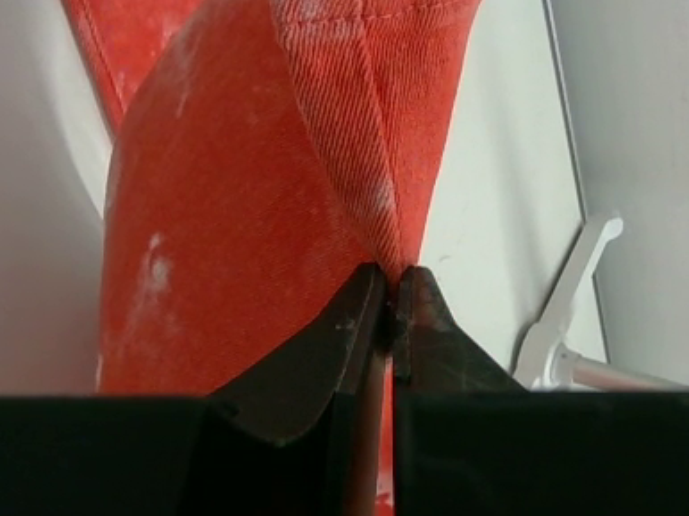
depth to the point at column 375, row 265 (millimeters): 141
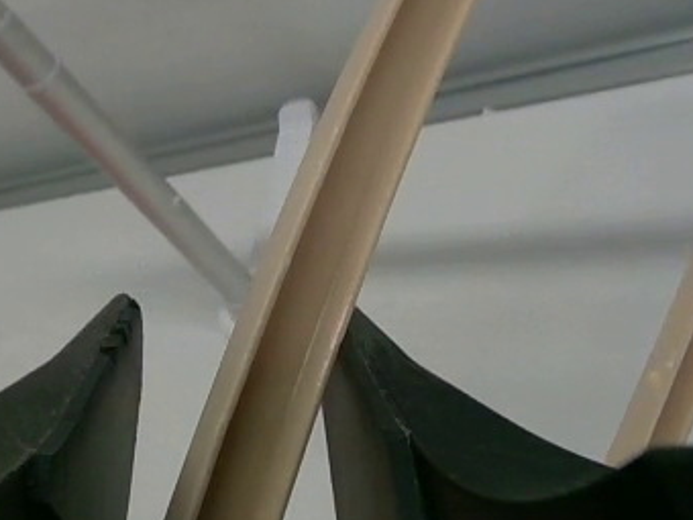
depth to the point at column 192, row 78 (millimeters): 685
